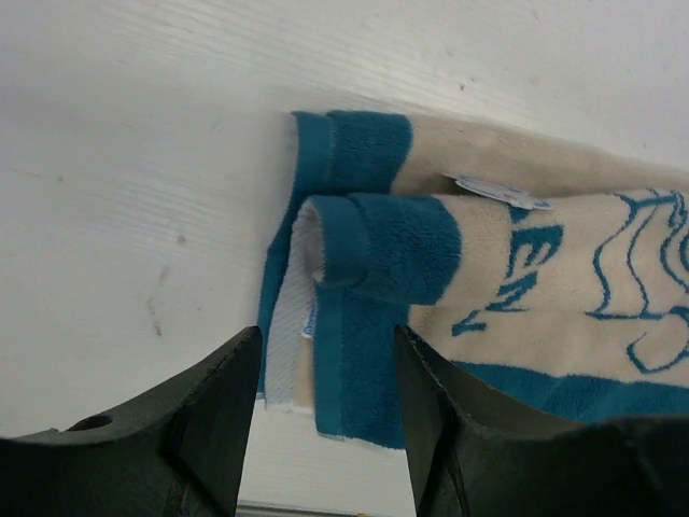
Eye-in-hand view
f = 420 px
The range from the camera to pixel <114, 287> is 22.0 cm.
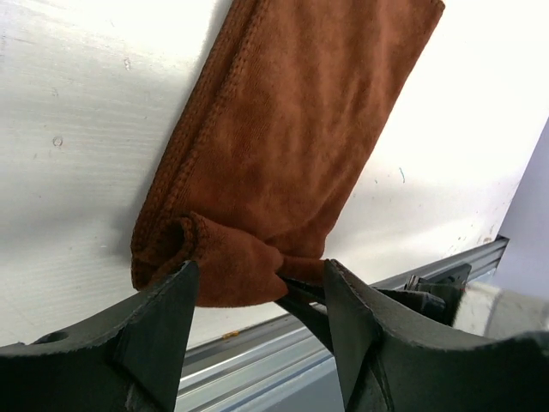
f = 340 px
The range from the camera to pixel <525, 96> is 48.0 cm.
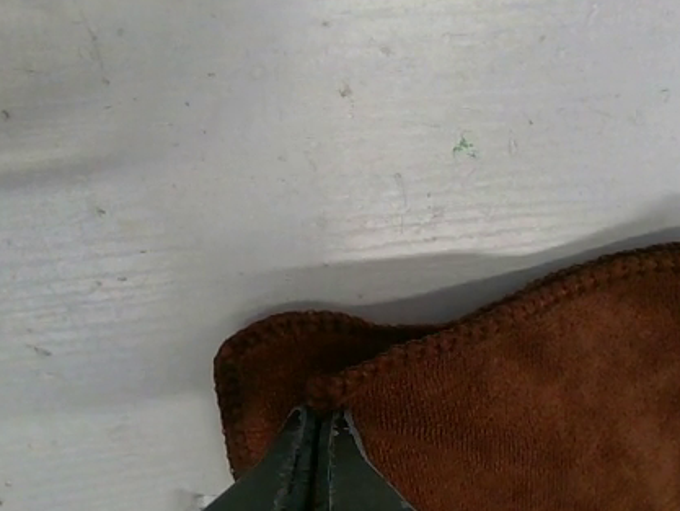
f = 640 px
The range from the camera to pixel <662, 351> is 17.6 cm.
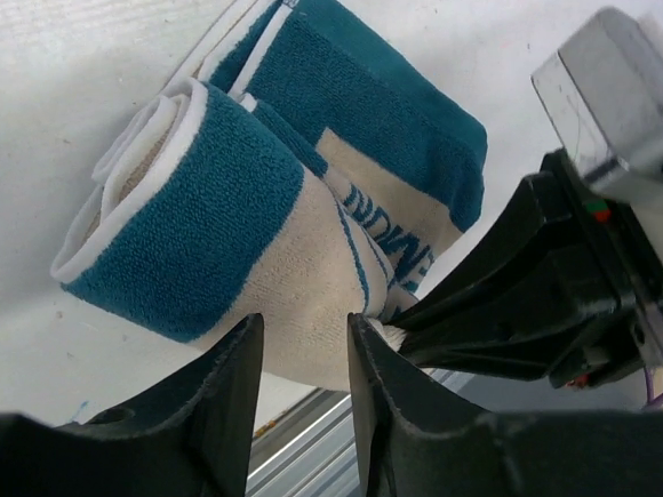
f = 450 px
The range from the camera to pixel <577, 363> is 17.6 cm.
